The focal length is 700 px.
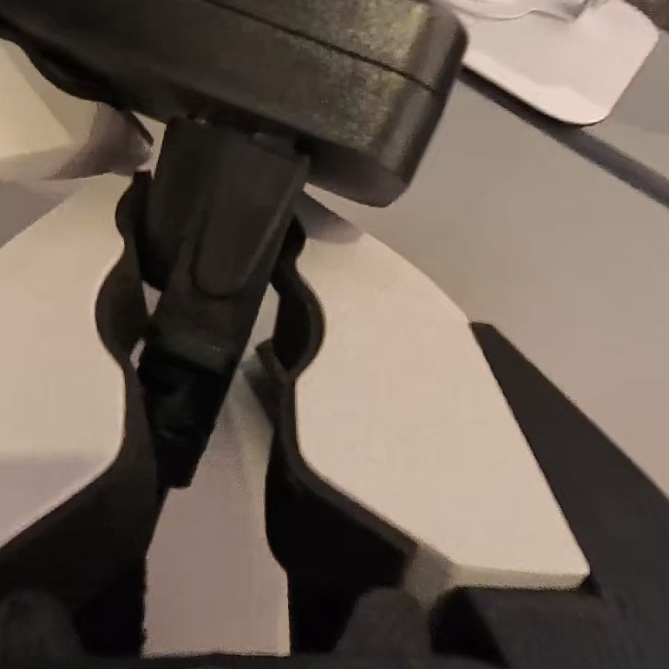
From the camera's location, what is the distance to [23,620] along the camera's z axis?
2.35 inches

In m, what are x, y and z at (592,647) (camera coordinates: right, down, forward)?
(0.020, 0.025, 0.067)

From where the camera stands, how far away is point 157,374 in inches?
4.07

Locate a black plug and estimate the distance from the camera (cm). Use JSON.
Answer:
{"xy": [220, 206], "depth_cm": 9.9}

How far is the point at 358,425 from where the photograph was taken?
8.2 cm

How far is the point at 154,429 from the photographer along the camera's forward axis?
0.104 meters

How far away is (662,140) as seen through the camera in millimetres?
407

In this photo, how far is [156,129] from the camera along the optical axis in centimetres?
25.5

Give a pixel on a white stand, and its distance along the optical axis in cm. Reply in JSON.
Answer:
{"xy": [514, 16], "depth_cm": 42.1}

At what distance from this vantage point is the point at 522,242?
324 mm

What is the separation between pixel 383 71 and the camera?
0.299 ft
